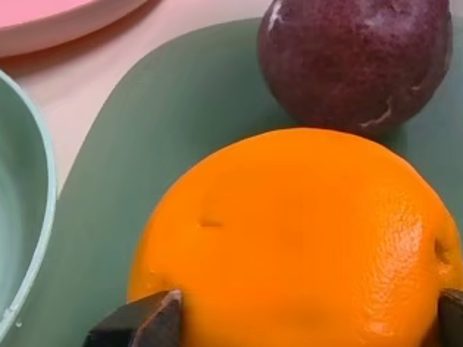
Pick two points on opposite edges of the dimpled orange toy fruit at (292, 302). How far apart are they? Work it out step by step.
Real span ~ 5.9 cm
Opposite edges: (131, 268), (437, 333)
Span in the image = sqrt((437 - 131)**2 + (333 - 268)**2) = 313 px
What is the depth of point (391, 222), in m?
0.102
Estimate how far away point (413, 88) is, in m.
0.174
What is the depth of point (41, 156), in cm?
18.2
